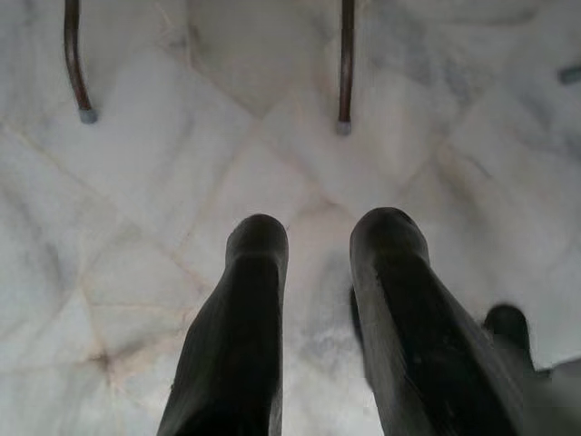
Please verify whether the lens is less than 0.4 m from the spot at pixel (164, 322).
no
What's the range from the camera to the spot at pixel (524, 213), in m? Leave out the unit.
0.601
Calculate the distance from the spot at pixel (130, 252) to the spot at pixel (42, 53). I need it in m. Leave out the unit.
0.403
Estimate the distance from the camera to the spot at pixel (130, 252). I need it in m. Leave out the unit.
0.628
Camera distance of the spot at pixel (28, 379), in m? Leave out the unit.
0.627
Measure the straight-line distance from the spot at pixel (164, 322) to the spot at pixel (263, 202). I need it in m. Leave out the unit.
0.265
